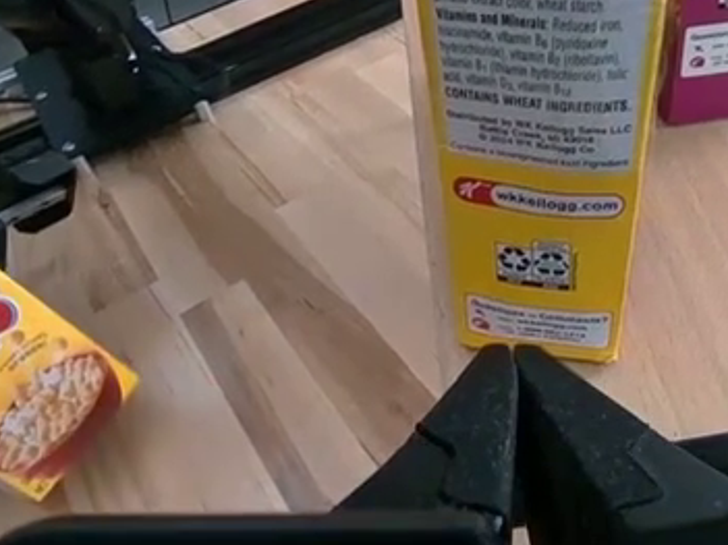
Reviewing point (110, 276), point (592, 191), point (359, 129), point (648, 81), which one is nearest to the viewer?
point (648, 81)

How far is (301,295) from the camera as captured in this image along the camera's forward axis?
0.426m

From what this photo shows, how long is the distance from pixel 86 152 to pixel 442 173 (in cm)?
49.6

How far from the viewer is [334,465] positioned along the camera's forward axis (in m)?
0.339

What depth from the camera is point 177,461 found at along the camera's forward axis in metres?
0.364

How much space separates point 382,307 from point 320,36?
1.124 feet

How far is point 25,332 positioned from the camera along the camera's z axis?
0.289 meters

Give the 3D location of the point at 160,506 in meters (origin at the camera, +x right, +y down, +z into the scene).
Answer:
(-0.098, 0.115, 0.348)

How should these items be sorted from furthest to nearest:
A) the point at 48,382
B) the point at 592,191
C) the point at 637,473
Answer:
the point at 48,382, the point at 592,191, the point at 637,473

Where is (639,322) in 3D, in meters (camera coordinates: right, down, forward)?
(0.076, 0.014, 0.178)

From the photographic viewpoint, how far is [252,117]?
583 millimetres

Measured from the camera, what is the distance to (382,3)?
65.9 centimetres

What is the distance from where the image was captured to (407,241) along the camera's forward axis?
0.438 meters

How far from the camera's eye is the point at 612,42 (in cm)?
11.1

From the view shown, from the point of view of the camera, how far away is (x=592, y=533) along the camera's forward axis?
0.063 m

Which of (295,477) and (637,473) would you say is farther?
(295,477)

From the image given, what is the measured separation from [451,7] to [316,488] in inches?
10.54

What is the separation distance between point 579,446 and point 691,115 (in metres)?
0.197

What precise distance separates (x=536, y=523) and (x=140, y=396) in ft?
1.141

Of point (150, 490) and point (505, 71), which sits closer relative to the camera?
point (505, 71)

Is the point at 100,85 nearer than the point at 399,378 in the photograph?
No

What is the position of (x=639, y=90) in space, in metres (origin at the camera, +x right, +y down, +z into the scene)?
(0.050, -0.033, 0.116)

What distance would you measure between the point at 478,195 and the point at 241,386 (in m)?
0.271
